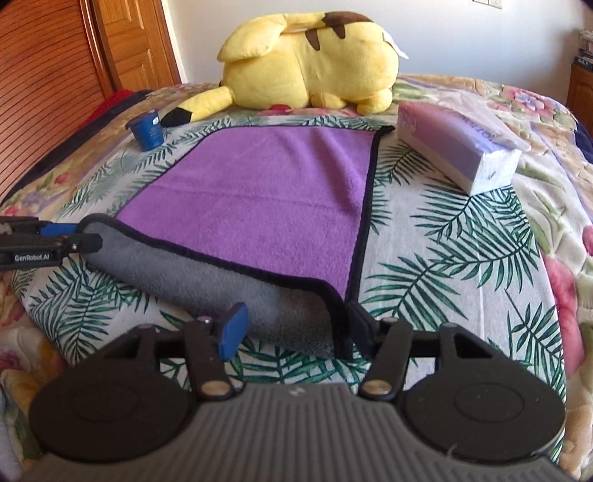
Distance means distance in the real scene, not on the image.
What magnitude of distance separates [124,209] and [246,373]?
0.255m

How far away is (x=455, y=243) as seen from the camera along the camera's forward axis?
0.211 m

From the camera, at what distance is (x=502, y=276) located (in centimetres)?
18.1

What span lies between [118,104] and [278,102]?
24.07 inches

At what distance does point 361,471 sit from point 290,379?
125 mm

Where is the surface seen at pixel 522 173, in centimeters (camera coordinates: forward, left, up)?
(30.1, -33.7, 10.5)

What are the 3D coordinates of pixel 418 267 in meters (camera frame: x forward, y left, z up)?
(0.200, -0.094, -0.019)

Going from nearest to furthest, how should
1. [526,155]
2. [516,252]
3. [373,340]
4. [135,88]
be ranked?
[373,340], [516,252], [526,155], [135,88]

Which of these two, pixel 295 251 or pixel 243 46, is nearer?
pixel 295 251

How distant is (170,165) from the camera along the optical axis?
0.377 m

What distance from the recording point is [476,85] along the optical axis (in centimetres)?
55.9

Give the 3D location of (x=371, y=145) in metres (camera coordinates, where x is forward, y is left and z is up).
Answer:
(0.334, -0.095, 0.128)

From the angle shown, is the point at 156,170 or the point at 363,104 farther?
the point at 363,104

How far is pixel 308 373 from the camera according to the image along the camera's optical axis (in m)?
0.151

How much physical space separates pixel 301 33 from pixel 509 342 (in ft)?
1.995

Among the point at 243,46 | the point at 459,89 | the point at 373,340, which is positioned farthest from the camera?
the point at 459,89

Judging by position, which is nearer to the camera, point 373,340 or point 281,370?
point 373,340

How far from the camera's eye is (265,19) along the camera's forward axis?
16.94 inches

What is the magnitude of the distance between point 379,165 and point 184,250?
23.2 cm

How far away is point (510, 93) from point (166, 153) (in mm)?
876

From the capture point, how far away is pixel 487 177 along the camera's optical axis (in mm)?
236

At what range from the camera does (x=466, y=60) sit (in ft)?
3.281

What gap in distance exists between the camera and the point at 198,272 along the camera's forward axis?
0.196 m
